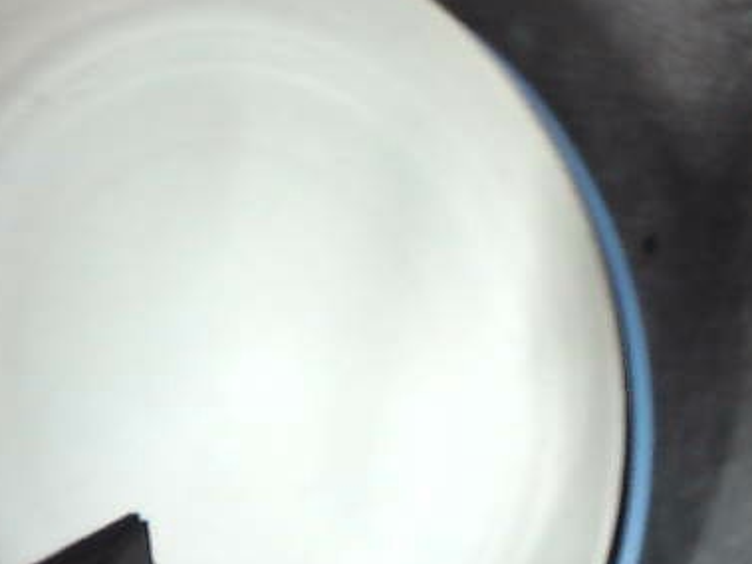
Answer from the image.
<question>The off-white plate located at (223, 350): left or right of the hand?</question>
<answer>From what I can see, left.</answer>
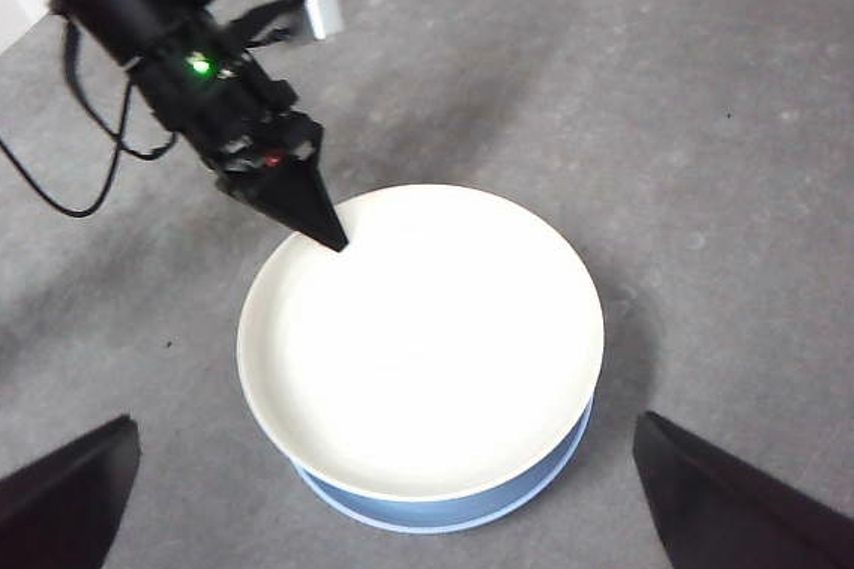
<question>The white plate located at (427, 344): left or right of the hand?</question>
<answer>From what I can see, right.</answer>
